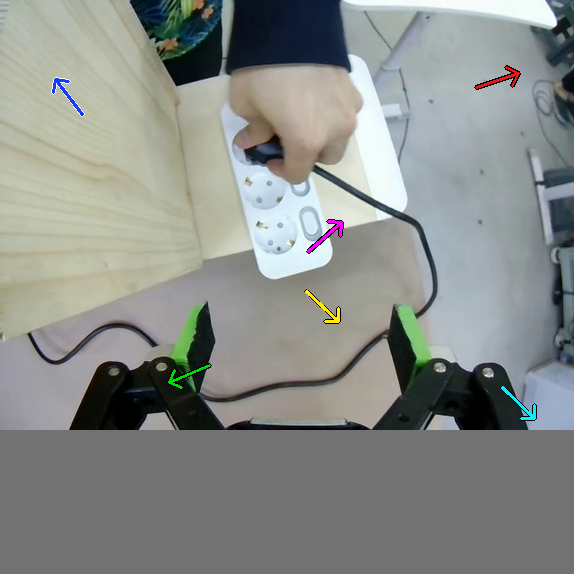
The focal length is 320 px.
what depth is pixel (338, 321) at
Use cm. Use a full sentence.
The distance between the lens and pixel (338, 321) is 38 cm.
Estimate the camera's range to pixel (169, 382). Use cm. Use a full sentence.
The image puts pixel (169, 382) at a depth of 8 cm.
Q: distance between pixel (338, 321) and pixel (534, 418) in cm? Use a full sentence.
The vector from pixel (338, 321) to pixel (534, 418) has a length of 180 cm.
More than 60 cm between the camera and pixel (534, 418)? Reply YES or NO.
YES
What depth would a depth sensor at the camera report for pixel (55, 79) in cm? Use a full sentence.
Along the camera's viewing axis, pixel (55, 79) is 9 cm out.
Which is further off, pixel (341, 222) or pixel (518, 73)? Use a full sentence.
Of pixel (341, 222) and pixel (518, 73), the more remote from the camera is pixel (518, 73).
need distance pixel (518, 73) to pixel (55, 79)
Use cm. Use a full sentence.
The 3D distance between pixel (518, 73) and pixel (55, 79) comes to 218 cm.
